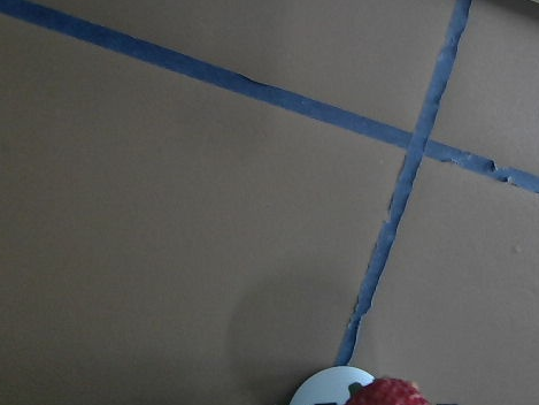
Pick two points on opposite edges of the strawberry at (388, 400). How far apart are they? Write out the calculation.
Actual span ≈ 2.2 cm
Endpoints: (349, 400), (425, 400)
Span in pixels = 425 − 349 = 76 px
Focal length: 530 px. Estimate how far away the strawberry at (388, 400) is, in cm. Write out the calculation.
Distance from the camera = focal length × actual span / span in pixels = 530 × 2.2 / 76 = 15.3 cm
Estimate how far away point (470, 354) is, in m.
0.32
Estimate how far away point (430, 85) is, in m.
0.30
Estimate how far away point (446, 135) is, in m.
0.30
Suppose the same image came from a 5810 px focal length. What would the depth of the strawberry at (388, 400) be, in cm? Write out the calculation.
Distance from the camera = focal length × actual span / span in pixels = 5810 × 2.2 / 76 = 168.2 cm
